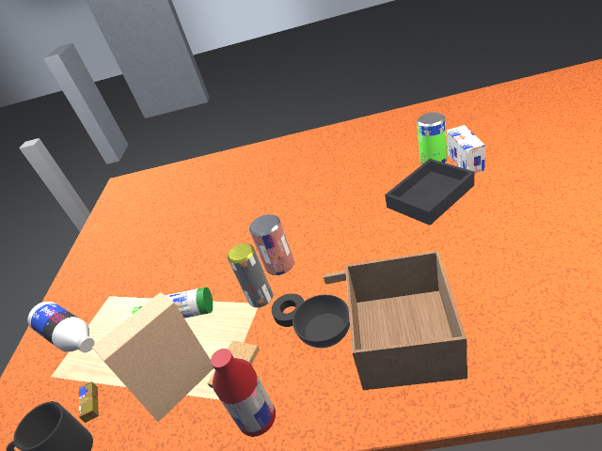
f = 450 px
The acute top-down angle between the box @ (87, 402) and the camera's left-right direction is 67 degrees.
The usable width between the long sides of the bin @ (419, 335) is 0.151 m.
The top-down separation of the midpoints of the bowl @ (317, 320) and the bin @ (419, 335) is 0.141 m.
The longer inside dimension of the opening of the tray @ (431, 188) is 0.151 m.
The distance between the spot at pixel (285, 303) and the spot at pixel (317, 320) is 0.080 m.
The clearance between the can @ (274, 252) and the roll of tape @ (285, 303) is 0.074 m.
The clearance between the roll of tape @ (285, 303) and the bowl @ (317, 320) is 0.009 m.
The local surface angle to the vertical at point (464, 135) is 90 degrees.
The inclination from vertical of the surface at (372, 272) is 0 degrees.
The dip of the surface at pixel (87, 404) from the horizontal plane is 1 degree.
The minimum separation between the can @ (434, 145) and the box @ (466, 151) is 0.008 m.
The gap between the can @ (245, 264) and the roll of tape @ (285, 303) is 0.020 m.
